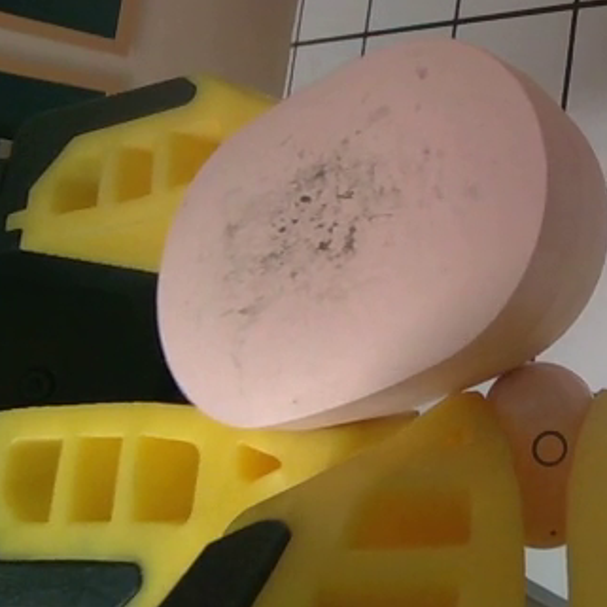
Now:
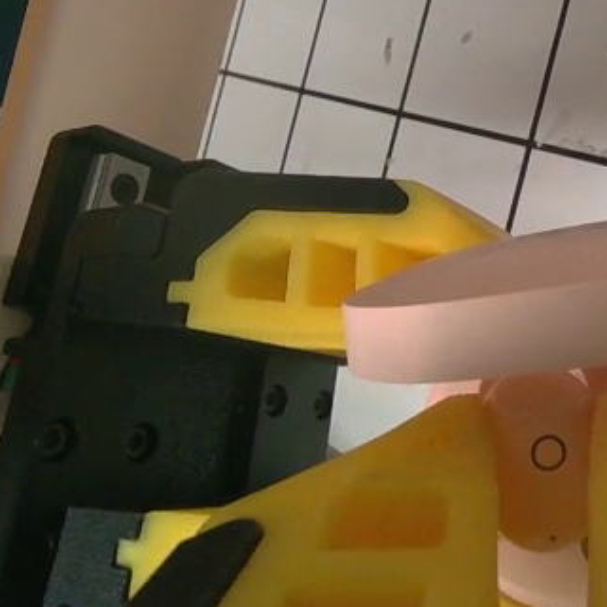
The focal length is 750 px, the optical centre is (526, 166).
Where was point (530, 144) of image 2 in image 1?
hidden
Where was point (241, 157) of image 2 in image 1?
hidden
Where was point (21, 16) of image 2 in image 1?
hidden
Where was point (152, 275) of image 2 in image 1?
moved
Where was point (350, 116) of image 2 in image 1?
hidden
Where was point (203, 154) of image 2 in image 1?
hidden
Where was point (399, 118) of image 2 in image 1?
hidden
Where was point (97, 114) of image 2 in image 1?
hidden
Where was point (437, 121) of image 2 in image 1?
hidden
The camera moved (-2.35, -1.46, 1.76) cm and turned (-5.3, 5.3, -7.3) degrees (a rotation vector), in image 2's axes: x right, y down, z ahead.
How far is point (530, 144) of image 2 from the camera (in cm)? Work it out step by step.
In image 1: hidden, so can't triangulate
Depth ≈ 38.2 cm
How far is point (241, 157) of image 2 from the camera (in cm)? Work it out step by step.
In image 1: hidden, so can't triangulate
Depth ≈ 53.5 cm
